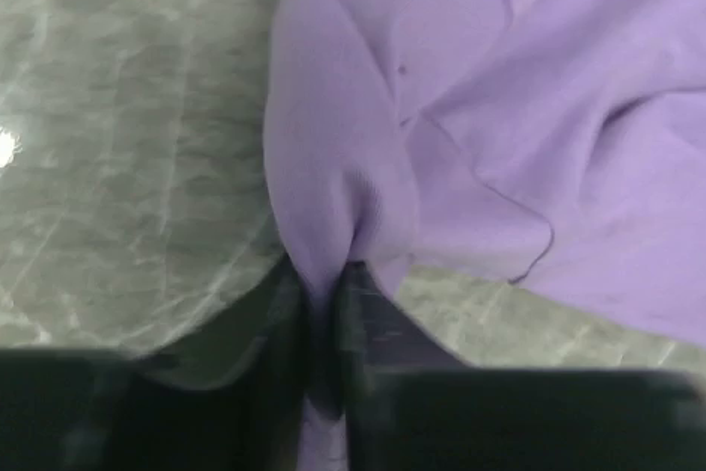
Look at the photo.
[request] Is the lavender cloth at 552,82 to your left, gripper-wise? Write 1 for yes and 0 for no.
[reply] 0
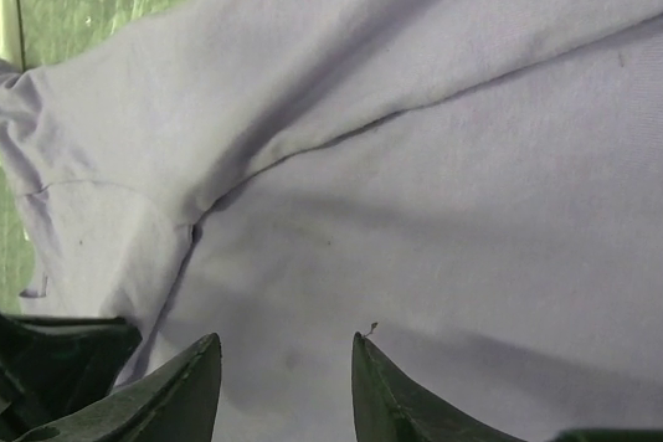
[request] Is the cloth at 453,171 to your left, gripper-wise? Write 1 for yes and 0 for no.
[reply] 0
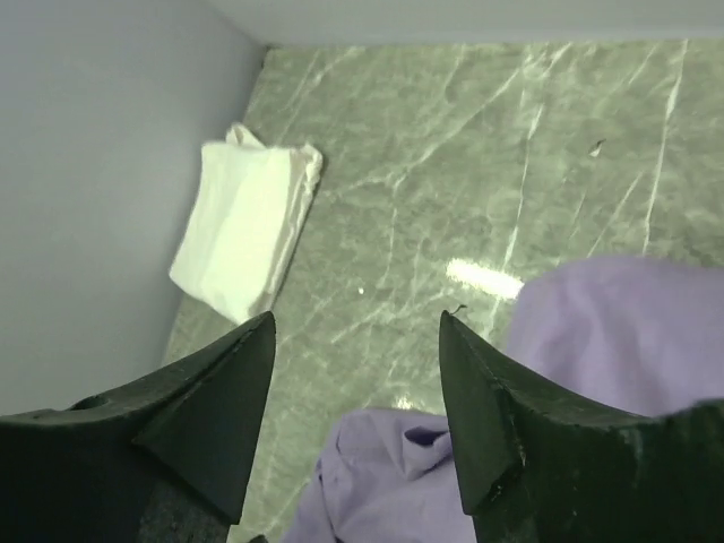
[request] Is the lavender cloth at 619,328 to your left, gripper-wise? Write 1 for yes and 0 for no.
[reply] 0
